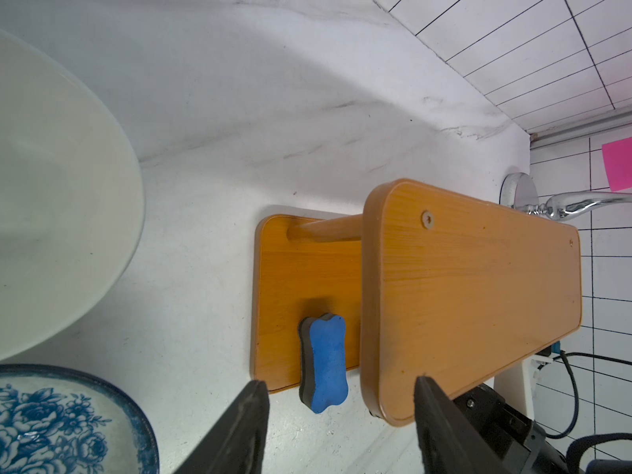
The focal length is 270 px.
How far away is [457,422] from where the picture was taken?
2.70 inches

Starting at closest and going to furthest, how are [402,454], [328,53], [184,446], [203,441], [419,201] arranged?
[203,441]
[419,201]
[184,446]
[328,53]
[402,454]

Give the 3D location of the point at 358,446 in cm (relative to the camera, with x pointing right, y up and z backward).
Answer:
(4.5, -20.8, -27.8)

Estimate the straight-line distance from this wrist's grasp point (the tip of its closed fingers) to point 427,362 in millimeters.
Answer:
47

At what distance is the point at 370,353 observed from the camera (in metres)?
0.101

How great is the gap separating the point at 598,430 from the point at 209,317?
772mm

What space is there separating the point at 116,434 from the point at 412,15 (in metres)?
0.480

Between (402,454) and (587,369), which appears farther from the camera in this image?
(587,369)

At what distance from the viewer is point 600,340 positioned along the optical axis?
504 millimetres

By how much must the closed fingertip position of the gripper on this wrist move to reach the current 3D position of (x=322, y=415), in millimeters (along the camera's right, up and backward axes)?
(1, -110, -159)

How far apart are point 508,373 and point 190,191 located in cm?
28.6

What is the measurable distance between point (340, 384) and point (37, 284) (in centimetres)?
20.0

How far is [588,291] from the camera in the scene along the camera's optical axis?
0.526 meters

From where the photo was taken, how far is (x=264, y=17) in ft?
0.767

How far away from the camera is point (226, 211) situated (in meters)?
0.211

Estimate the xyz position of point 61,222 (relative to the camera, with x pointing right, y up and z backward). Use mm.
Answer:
(-140, 7, -155)

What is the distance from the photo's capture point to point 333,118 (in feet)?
0.896

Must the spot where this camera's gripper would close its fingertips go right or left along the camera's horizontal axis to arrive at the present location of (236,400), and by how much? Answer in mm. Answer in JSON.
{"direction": "left", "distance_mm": 30}

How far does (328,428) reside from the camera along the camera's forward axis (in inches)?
10.17

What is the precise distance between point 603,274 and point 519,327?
1.884 feet

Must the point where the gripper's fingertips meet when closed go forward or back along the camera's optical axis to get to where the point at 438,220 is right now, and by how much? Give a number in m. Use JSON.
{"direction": "forward", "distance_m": 0.028}

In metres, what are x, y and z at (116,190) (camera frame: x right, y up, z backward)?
(-0.096, 0.021, -0.135)

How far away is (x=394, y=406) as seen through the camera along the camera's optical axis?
0.101 m

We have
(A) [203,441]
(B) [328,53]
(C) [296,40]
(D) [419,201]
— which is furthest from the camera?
(B) [328,53]

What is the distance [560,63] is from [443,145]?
236 millimetres

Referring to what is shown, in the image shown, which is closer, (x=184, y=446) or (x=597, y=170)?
(x=184, y=446)

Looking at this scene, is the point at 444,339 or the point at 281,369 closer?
the point at 444,339
